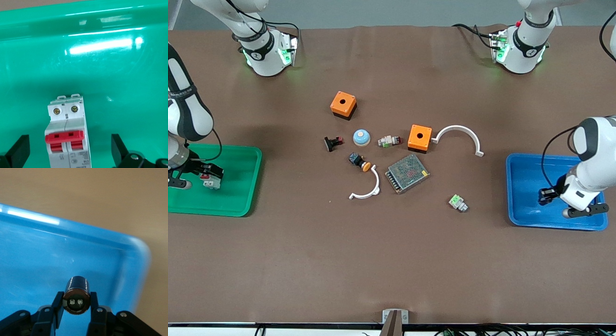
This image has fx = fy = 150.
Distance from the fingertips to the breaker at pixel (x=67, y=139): 0.040 m.
